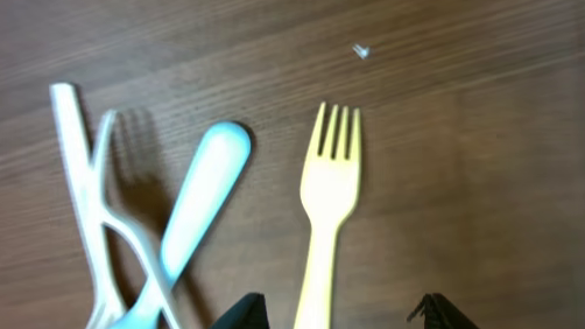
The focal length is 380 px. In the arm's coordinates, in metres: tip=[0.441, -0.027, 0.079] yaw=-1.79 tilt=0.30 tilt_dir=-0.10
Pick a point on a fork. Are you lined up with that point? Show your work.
Fork: at (330, 180)
Where the gripper would land: (353, 216)
Gap right in the image ≈ -0.011 m
Gap up in the image ≈ 0.019 m
Image right, in the arm's axes = (cos(yaw), sin(yaw)) = (cos(-1.79), sin(-1.79)) = (-0.217, -0.976)
Image up, in the arm's axes = (-sin(yaw), cos(yaw)) = (0.976, -0.217)
Move = gap right × image right + gap up × image up = -0.011 × (-0.217, -0.976) + 0.019 × (0.976, -0.217) = (0.021, 0.007) m
Target = tip + move = (0.441, -0.027) + (0.021, 0.007) = (0.462, -0.020) m
Length of the move = √(0.021² + 0.007²) = 0.022 m
Lined up (within 0.02 m)? 0.022 ≥ 0.02, so no
